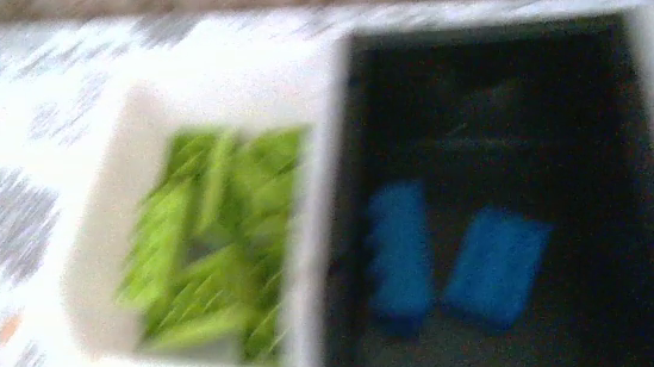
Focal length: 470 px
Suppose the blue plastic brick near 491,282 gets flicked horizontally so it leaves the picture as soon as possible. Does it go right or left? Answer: Right
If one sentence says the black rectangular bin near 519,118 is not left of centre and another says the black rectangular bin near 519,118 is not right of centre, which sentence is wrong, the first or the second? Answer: The second
